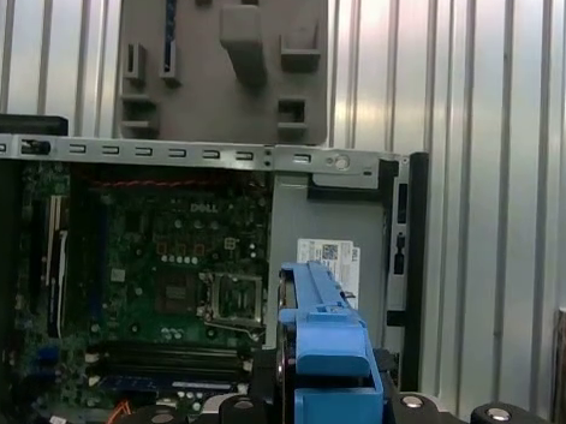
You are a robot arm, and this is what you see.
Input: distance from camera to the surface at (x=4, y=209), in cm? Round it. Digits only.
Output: 44
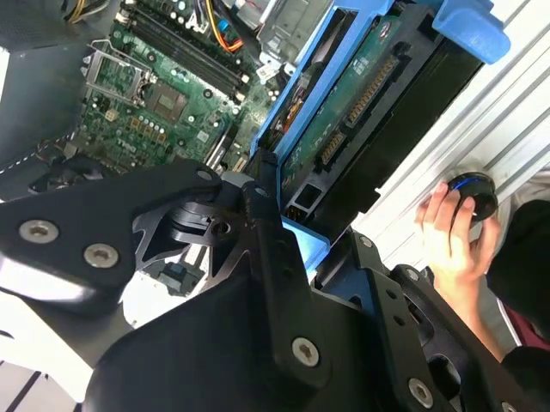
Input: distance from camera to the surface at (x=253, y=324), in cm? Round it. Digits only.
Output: 7
